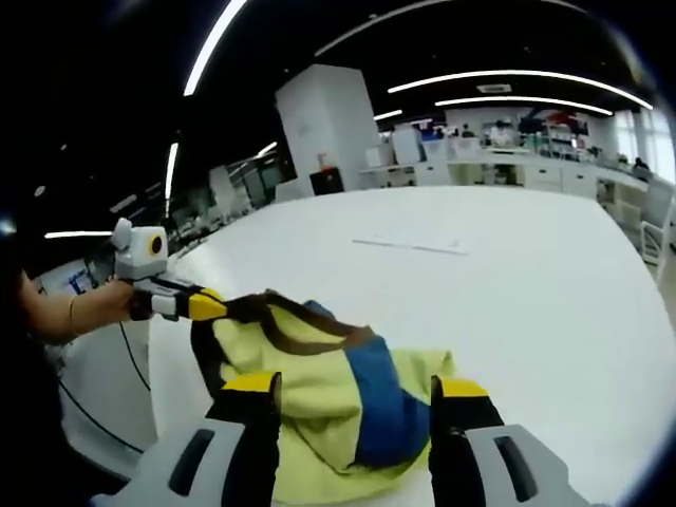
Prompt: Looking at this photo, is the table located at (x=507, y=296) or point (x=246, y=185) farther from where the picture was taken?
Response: Point (x=246, y=185) is the farther one.

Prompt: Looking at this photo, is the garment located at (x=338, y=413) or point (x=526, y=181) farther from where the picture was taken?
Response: Point (x=526, y=181) is the farther one.

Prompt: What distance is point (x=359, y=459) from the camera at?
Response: 11.9 centimetres, roughly.

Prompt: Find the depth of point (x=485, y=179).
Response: It's roughly 381.0 centimetres from the lens.

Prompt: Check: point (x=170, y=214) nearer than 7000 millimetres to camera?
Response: yes

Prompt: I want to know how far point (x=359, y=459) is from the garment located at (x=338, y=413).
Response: About 4.1 centimetres apart.

